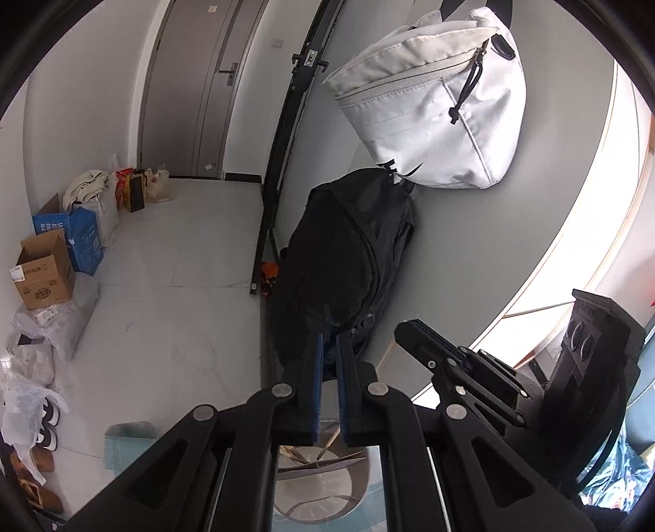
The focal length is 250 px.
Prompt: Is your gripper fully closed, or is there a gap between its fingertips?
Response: There is a small gap between the fingertips, so it isn't fully closed.

Prompt: Next, the distance between the white bag at (434, 107) and the black backpack at (348, 262). Report lengths in inches. Digits only.
Response: 9.3

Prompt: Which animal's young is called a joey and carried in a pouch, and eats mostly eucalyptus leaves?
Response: The koala

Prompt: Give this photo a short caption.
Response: Bags hanging in a tiled hallway

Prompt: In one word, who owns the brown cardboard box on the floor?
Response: Unknown

